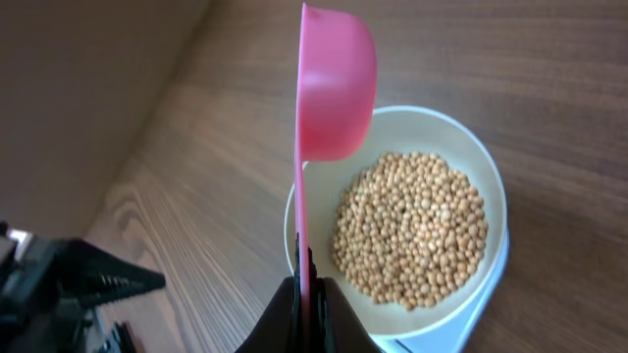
### Ignoring left-right and up-down, how far ahead of the fingers along the gripper's axis is the white bowl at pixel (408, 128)?
1) 272 millimetres 2) 77 millimetres 3) 179 millimetres 4) 117 millimetres
3

### Ignoring left-right and up-down, how far ahead of the fingers along the gripper's axis is the pink scoop?
1) 60 millimetres 2) 42 millimetres
2

### Need the left-right offset of the pink scoop wrt the fingertips.
9 millimetres right

### The white bowl sideways from the fingers: how far?
1) 78 millimetres left 2) 78 millimetres right
2

